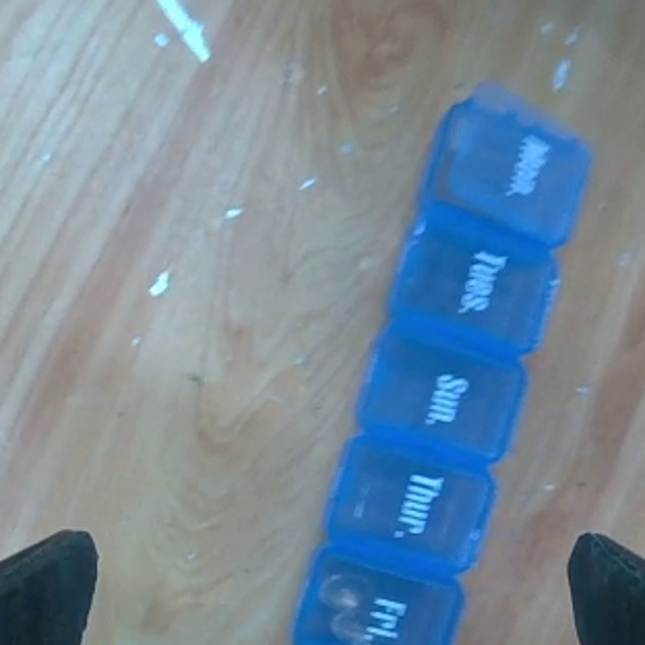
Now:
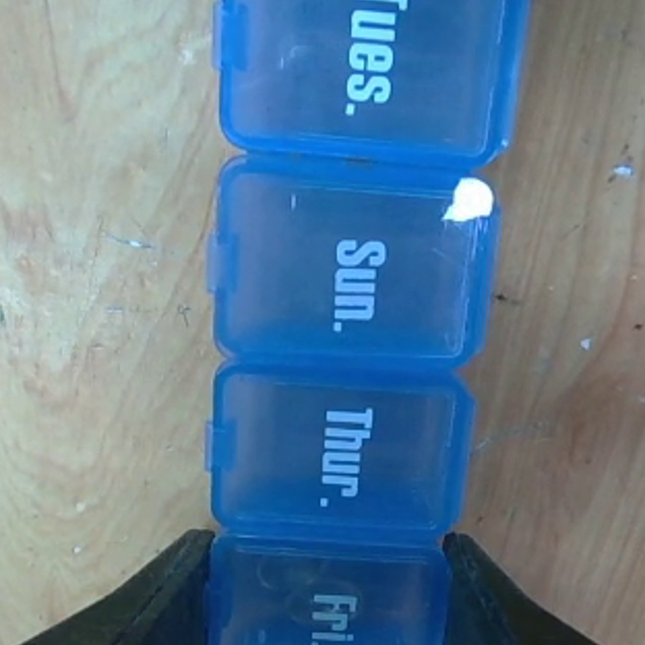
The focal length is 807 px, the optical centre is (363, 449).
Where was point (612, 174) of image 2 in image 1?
[579, 390]
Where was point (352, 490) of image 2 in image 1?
[418, 529]
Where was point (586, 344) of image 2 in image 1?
[549, 487]
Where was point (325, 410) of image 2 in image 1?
[412, 473]
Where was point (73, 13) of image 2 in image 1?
[306, 227]
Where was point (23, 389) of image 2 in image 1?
[196, 433]
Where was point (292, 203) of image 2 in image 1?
[426, 350]
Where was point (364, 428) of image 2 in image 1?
[435, 490]
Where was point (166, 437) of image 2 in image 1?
[279, 487]
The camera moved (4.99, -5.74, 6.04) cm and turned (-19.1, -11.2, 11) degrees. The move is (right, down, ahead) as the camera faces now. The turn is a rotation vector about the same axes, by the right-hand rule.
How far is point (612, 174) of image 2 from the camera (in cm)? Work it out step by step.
Same point in image 1: (579, 390)
Lens distortion: small
With the camera's turn undone = (579, 390) rotated by (19.1, 11.2, -11) degrees = (745, 19)
Disparity in y = 19 - 174 = -155 px
Pixels from centre = 19 - 449 = -430 px
Depth = (focal length × move down - pixels from centre × move ahead) / disparity = (807 × (-5.74) - (-430) × 6.04) / (-155) = (-4632.18 - (-2597.2)) / (-155) = -2034.98 / (-155) = 13.1 cm
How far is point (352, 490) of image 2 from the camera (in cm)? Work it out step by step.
Same point in image 1: (418, 529)
Lens distortion: small
With the camera's turn undone = (418, 529) rotated by (19.1, 11.2, -11) degrees = (573, 226)
Disparity in y = 226 - 490 = -264 px
Pixels from centre = 226 - 449 = -223 px
Depth = (focal length × move down - pixels from centre × move ahead) / disparity = (807 × (-5.74) - (-223) × 6.04) / (-264) = (-4632.18 - (-1346.92)) / (-264) = -3285.26 / (-264) = 12.4 cm
